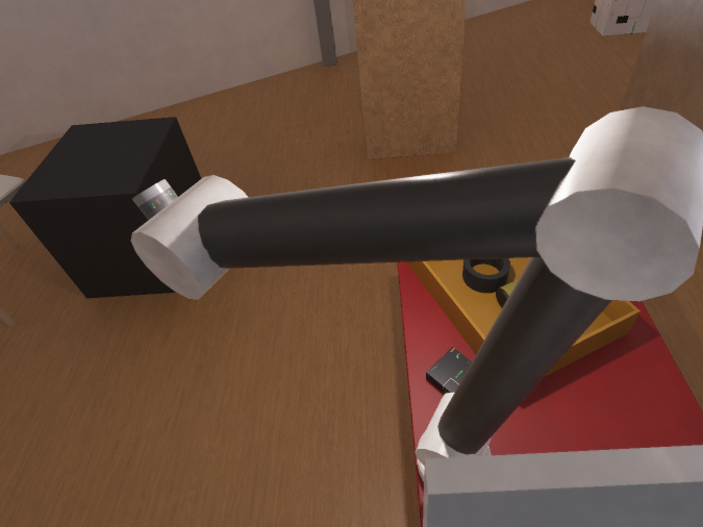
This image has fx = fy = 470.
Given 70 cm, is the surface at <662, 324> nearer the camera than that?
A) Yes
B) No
B)

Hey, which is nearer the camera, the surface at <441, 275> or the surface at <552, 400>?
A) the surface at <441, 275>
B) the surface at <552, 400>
B)

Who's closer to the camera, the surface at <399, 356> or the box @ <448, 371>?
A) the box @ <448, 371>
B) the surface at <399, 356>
A)

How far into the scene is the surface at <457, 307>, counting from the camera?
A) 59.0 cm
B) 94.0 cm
B)

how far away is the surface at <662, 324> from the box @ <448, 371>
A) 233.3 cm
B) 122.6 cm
B)

